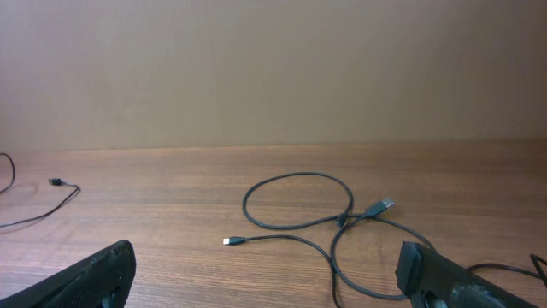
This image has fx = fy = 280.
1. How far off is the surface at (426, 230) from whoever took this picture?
35.4 centimeters
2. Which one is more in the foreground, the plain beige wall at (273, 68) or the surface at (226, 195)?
the surface at (226, 195)
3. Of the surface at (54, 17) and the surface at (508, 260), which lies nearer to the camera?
the surface at (508, 260)
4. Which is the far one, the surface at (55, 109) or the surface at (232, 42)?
the surface at (55, 109)
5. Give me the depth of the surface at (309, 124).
61.8 centimeters
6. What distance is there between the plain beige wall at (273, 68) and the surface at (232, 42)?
9.9 centimeters
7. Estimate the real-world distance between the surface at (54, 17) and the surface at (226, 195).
55.0 centimeters
